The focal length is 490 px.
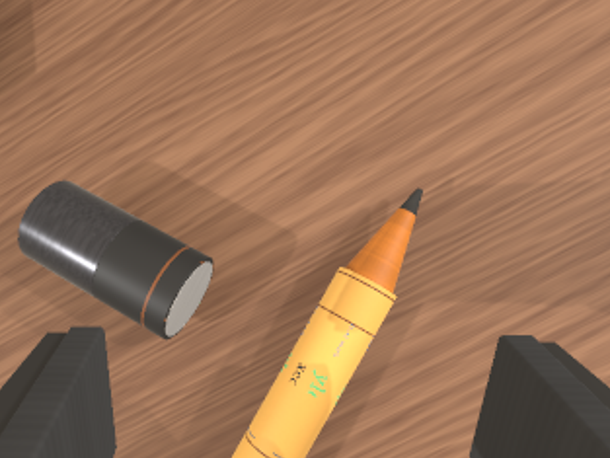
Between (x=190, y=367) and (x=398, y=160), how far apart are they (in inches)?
3.40

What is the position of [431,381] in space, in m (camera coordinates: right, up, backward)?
(0.034, -0.042, -0.138)

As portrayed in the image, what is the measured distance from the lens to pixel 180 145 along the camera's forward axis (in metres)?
0.15

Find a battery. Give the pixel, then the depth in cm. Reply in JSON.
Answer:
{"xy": [115, 258], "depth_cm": 12.3}

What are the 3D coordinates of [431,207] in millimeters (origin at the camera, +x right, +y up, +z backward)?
(35, 6, -146)

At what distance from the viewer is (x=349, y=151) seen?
151mm

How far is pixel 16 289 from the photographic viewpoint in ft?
0.49

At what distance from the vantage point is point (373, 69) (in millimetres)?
155

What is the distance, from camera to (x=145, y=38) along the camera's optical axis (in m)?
0.16

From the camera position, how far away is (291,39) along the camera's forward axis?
0.16 m

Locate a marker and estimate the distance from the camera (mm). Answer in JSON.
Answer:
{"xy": [289, 421], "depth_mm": 122}

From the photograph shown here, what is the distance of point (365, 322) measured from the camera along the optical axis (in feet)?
0.41

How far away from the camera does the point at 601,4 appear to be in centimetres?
15.3
